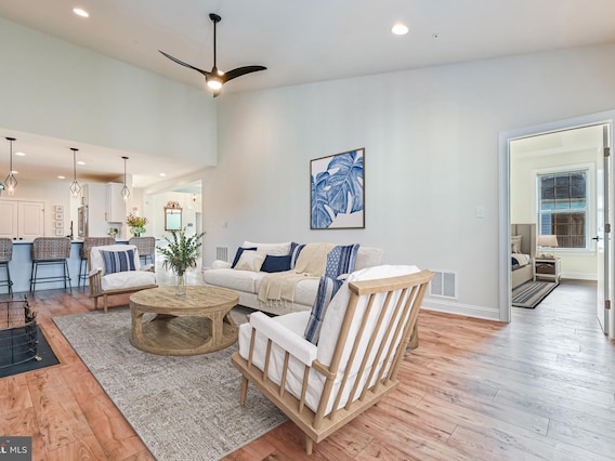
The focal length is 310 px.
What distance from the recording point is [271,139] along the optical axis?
5.97 meters

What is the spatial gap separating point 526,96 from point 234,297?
12.2 ft

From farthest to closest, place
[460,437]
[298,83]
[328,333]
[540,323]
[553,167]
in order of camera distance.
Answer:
[553,167], [298,83], [540,323], [460,437], [328,333]

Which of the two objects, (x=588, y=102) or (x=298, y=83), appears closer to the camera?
(x=588, y=102)

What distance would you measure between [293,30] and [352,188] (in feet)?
7.14

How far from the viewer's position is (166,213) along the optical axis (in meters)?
12.0

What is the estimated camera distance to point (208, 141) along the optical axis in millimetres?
7054

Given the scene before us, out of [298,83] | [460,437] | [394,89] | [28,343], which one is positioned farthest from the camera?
[298,83]

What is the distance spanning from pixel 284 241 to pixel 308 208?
0.84 metres

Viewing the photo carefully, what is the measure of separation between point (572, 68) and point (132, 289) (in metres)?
5.53

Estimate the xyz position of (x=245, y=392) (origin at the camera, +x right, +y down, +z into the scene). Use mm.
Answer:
(-362, 938, 1814)

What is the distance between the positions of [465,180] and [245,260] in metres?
3.00

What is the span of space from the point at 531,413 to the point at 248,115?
6.20 metres

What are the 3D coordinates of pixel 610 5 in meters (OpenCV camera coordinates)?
(2.34, -1.74, 2.47)

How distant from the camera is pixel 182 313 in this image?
2546 millimetres

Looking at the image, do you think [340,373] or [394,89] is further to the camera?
[394,89]

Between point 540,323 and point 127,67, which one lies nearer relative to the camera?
point 540,323

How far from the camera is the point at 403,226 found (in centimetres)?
427

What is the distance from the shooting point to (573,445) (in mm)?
1544

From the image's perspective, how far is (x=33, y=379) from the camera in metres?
2.14

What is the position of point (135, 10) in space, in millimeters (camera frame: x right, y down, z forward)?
(-2103, -2696, 3813)

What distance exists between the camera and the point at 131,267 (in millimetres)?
4378

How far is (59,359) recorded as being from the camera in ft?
8.09
